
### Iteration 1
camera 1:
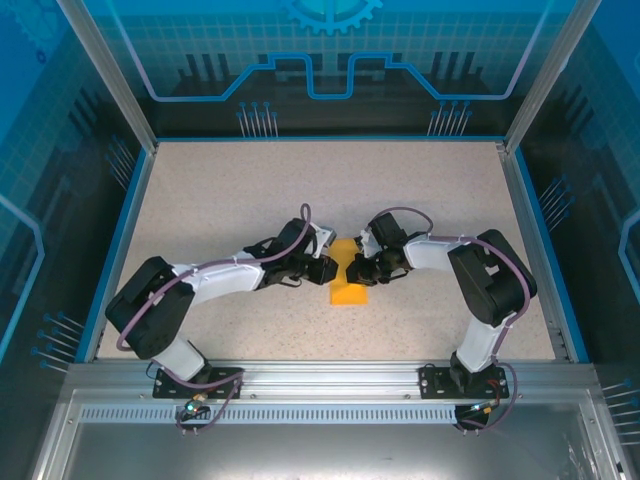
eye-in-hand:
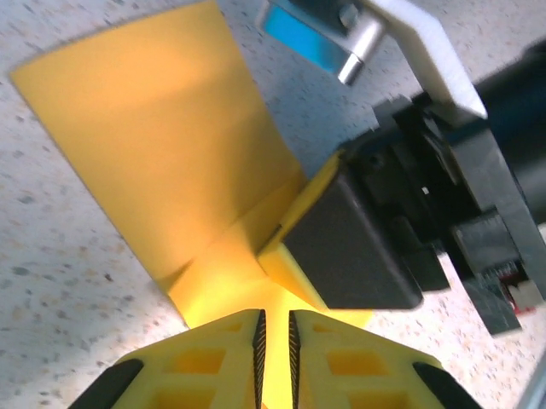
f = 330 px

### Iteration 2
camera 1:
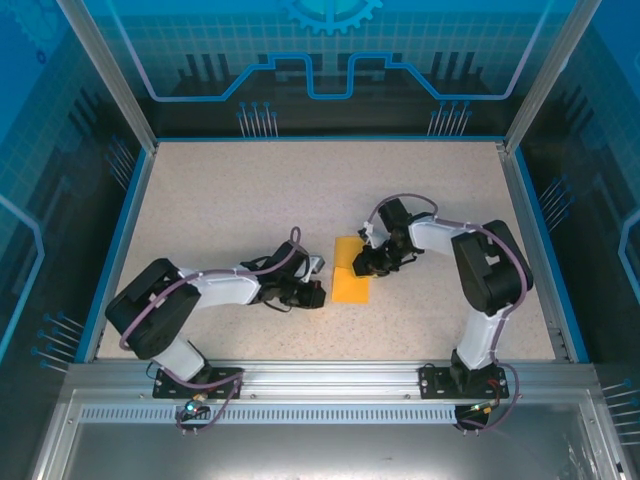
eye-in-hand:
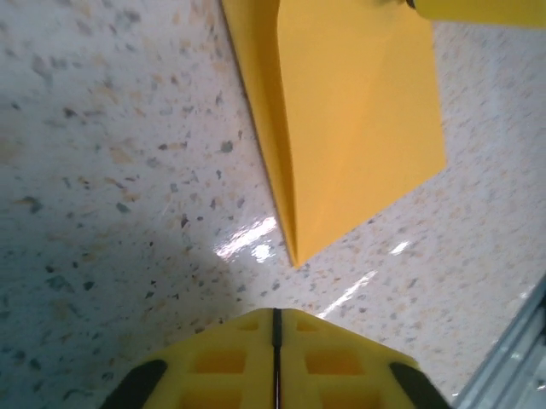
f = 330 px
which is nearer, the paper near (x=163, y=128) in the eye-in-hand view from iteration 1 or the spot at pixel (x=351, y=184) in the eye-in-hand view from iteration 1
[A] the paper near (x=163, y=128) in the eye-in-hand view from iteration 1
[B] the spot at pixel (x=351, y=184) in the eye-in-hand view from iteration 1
[B] the spot at pixel (x=351, y=184) in the eye-in-hand view from iteration 1
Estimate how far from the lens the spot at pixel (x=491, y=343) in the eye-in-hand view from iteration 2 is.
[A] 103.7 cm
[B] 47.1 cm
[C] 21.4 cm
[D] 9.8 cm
[C] 21.4 cm
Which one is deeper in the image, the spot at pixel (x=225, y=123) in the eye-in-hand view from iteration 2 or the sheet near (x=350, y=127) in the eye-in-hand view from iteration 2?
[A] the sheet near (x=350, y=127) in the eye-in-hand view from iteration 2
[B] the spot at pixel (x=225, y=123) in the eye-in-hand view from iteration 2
[A] the sheet near (x=350, y=127) in the eye-in-hand view from iteration 2
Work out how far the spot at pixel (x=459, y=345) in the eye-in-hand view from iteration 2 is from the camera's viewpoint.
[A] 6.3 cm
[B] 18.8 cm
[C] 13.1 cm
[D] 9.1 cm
[B] 18.8 cm
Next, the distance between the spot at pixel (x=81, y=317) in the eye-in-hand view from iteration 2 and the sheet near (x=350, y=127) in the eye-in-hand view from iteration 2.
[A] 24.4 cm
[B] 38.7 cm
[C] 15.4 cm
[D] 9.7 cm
[D] 9.7 cm
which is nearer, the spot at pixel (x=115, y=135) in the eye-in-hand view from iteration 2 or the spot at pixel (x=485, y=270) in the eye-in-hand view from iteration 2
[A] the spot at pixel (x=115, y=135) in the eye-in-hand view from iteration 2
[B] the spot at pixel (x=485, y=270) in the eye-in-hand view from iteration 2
[A] the spot at pixel (x=115, y=135) in the eye-in-hand view from iteration 2
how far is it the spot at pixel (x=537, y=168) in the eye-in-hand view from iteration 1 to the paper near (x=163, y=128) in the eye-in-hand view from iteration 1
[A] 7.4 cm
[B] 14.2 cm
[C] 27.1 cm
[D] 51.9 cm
[B] 14.2 cm
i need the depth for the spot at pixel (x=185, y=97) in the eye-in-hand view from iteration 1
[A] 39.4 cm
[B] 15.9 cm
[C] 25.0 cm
[B] 15.9 cm
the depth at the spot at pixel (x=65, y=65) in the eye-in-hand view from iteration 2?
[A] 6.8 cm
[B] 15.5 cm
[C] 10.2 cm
[A] 6.8 cm
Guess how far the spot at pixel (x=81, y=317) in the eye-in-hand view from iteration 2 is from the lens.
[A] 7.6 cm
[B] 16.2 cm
[A] 7.6 cm
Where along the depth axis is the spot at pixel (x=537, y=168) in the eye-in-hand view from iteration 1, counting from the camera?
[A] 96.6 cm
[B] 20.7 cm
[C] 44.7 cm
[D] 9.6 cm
[D] 9.6 cm
